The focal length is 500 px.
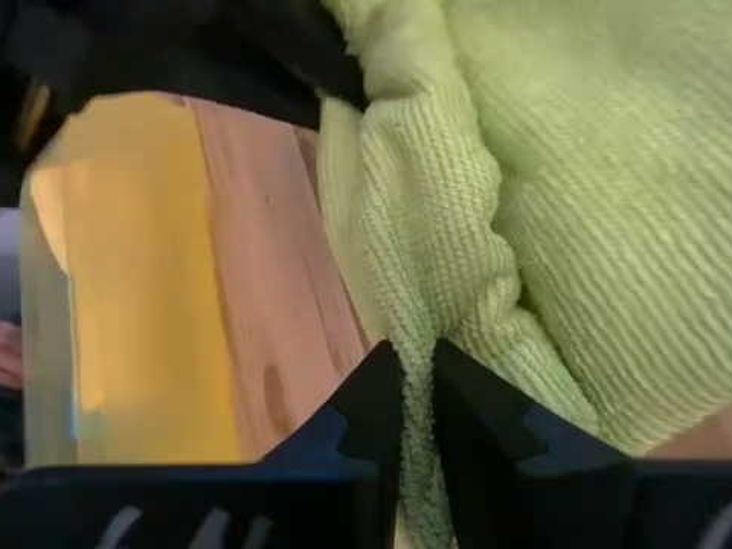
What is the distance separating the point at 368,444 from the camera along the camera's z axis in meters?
0.062

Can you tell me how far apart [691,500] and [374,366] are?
58mm

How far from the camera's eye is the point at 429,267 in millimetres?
106

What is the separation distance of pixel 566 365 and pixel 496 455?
0.042 m

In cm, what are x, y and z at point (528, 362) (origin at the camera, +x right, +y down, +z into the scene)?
(3.2, 1.7, 9.7)

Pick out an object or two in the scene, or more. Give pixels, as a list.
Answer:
- basket (125,290)

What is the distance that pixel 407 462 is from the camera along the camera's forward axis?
8.9 centimetres

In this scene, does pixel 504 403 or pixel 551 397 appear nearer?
pixel 504 403

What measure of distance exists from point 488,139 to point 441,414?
0.063m

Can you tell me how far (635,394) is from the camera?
8.7cm

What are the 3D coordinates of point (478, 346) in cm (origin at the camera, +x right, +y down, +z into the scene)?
(2.3, 1.5, 10.1)

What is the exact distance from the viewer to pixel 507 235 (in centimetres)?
10.7

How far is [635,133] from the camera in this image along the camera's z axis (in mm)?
92

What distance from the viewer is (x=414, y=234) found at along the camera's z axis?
110 millimetres

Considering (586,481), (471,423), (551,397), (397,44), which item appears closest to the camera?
(586,481)

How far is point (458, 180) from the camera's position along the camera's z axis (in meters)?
0.107

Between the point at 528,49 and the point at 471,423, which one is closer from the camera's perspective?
the point at 471,423
